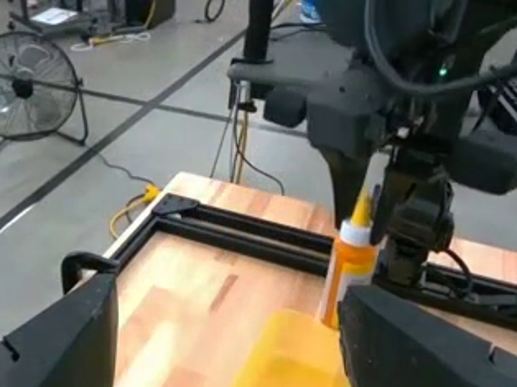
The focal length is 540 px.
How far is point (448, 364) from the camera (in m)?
0.07
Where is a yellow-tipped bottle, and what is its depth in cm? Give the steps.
Pixel: (351, 270)
Edge pixels: (332, 256), (374, 266)
Span in pixels = √((374 − 332)² + (266 − 256)²) = 43 px
True span ≈ 3.3 cm
Distance = focal length × true span ÷ span in pixels = 540 × 3.3 ÷ 43 = 41.4 cm
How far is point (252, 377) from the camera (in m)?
0.60
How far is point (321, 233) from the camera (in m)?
0.83
